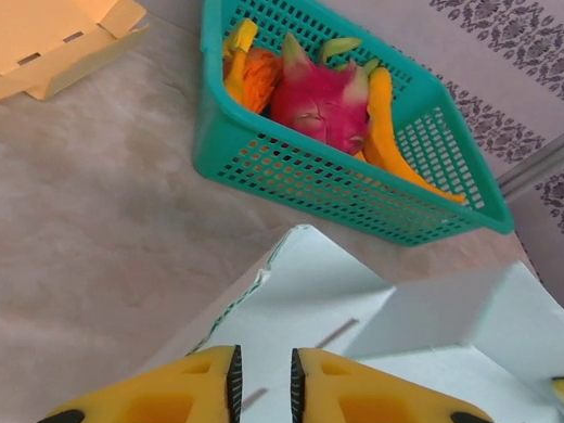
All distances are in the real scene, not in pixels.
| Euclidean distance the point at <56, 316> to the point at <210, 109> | 18.1 cm. |
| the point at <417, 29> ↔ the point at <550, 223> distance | 43.9 cm. |
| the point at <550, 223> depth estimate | 75.3 cm. |
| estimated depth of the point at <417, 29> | 54.6 cm. |
